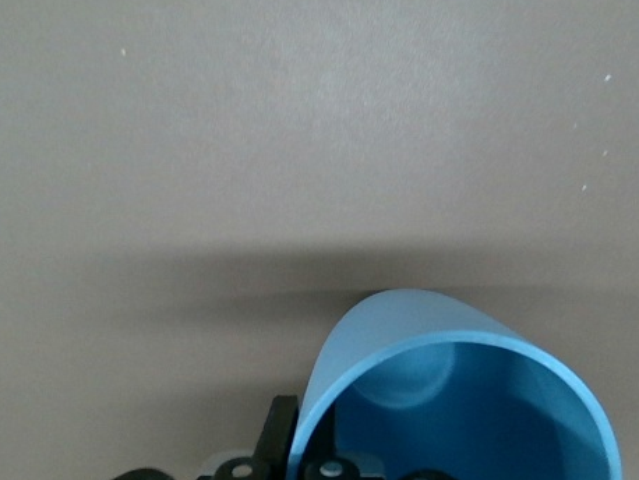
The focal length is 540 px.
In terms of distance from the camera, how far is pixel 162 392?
0.23m

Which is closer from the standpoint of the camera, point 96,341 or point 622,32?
point 622,32

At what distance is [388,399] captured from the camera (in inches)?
8.60

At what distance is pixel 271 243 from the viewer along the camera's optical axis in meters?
0.21

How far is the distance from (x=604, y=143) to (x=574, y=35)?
4.2cm

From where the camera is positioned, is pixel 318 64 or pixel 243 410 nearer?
pixel 318 64

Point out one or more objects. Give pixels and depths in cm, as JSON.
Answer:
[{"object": "blue cup", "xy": [442, 427], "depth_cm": 20.3}]

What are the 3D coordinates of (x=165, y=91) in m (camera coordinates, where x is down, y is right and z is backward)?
(-0.057, -0.059, -0.207)

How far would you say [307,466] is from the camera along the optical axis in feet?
0.40

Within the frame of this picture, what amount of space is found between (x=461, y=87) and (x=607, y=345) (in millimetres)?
120

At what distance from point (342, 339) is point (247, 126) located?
93 millimetres

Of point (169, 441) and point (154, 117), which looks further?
point (169, 441)

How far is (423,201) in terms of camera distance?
0.689 ft

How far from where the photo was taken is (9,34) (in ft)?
0.68

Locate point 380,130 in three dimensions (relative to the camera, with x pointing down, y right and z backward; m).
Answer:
(-0.042, 0.023, -0.206)

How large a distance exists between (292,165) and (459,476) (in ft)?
0.41

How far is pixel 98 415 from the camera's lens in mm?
230

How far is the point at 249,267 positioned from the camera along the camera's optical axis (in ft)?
0.71
